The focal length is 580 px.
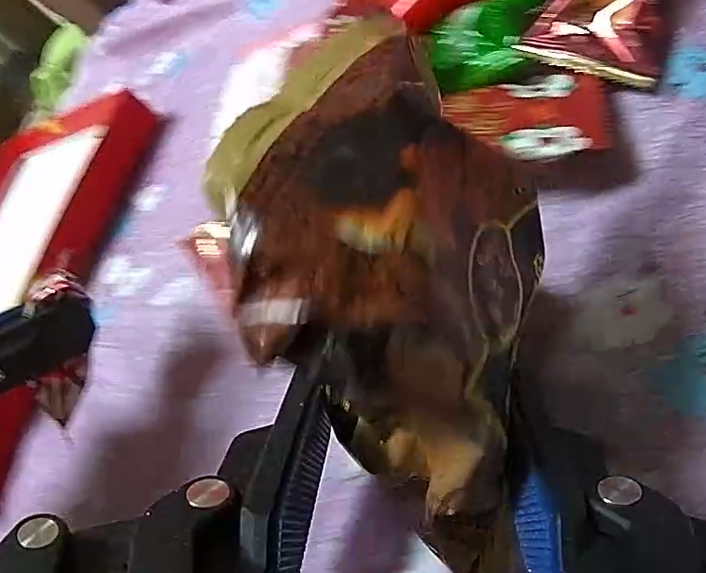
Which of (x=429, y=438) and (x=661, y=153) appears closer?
(x=429, y=438)

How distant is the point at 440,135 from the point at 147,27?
0.412 metres

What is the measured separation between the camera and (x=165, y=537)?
0.073 meters

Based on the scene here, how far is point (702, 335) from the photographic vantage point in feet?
0.362

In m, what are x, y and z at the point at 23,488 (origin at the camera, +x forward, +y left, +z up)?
(0.251, 0.169, -0.106)

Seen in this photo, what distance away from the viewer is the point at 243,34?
32.5cm

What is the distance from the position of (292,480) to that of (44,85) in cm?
231.4

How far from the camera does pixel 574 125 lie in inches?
5.64

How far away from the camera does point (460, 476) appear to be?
3.53 inches

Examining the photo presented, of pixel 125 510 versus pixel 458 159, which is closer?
pixel 458 159

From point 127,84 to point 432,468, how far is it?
0.426 metres

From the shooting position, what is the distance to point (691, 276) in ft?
0.385

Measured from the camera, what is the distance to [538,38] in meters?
0.159

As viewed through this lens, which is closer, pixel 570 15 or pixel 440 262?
pixel 440 262

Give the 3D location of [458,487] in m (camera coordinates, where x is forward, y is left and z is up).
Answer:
(0.090, -0.017, -0.033)

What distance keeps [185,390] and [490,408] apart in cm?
14.5

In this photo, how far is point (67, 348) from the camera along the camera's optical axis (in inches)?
7.02

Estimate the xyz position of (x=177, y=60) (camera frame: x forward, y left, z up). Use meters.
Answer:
(0.376, 0.127, 0.156)

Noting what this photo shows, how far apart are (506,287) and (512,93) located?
0.085 metres

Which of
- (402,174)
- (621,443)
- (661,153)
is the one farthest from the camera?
(661,153)

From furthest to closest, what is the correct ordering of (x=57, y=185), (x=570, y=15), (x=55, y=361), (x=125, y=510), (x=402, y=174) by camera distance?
(x=57, y=185)
(x=125, y=510)
(x=55, y=361)
(x=570, y=15)
(x=402, y=174)

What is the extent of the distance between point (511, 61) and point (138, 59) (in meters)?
0.368

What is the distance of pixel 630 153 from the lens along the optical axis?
0.141 m
